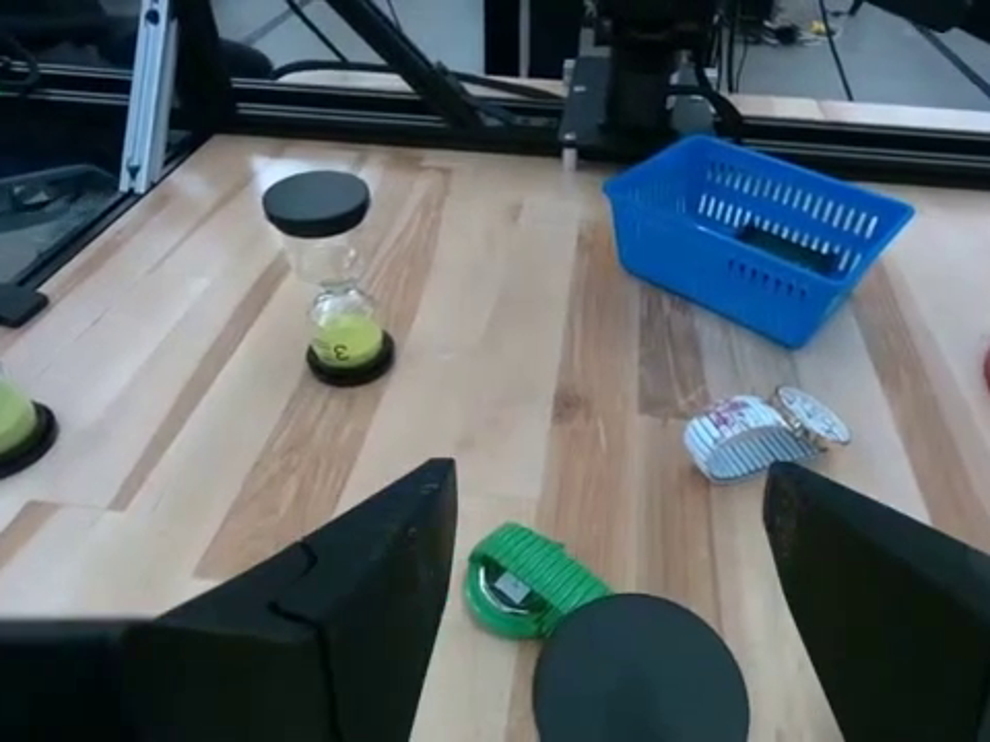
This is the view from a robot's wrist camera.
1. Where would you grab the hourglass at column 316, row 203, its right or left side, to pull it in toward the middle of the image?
right
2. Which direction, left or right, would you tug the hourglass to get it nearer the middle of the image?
right
